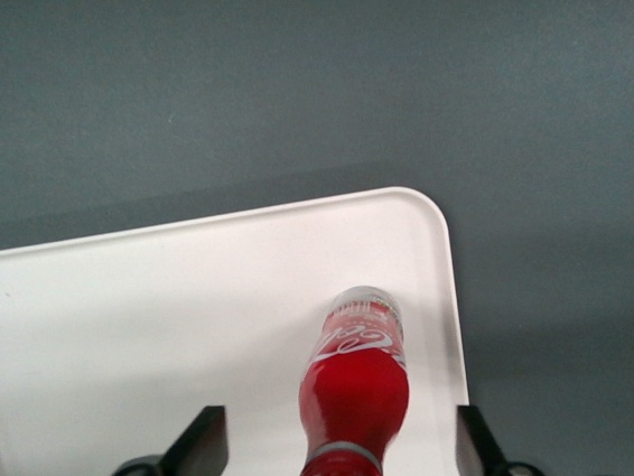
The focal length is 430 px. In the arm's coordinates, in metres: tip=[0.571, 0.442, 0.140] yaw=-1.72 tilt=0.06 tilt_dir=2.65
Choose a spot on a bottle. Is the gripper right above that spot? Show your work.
Bottle: at (354, 385)
Where the gripper would land: (337, 412)
Offset right in the picture ≈ 0.006 m
Offset up in the picture ≈ 0.001 m
Picture right, in the arm's axes = (cos(yaw), sin(yaw)) = (cos(-1.72), sin(-1.72)) = (-0.149, -0.989)
Picture up, in the arm's axes = (-sin(yaw), cos(yaw)) = (0.989, -0.149)
Move = offset right * picture right + offset up * picture up = 0.006 * (-0.149, -0.989) + 0.001 * (0.989, -0.149) = (0.000, -0.006) m
Goal = tip + move = (0.571, 0.442) + (0.000, -0.006) = (0.571, 0.436) m
Length of the move = sqrt(0.000^2 + (-0.006)^2) = 0.006 m
Lined up (within 0.02 m)? 0.006 < 0.02, so yes
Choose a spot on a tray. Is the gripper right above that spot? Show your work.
Tray: at (132, 329)
Where the gripper would land: (337, 412)
Offset right in the picture ≈ -0.162 m
Offset up in the picture ≈ -0.016 m (measured in the arm's xy plane; from this camera angle, the point appears above the landing spot)
Picture right, in the arm's axes = (cos(yaw), sin(yaw)) = (cos(-1.72), sin(-1.72)) = (-0.149, -0.989)
Picture up, in the arm's axes = (-sin(yaw), cos(yaw)) = (0.989, -0.149)
Move = offset right * picture right + offset up * picture up = -0.162 * (-0.149, -0.989) + (-0.016) * (0.989, -0.149) = (0.008, 0.163) m
Goal = tip + move = (0.571, 0.442) + (0.008, 0.163) = (0.579, 0.605) m
Length of the move = sqrt(0.008^2 + 0.163^2) = 0.163 m
Lined up (within 0.02 m)? 0.163 >= 0.02, so no
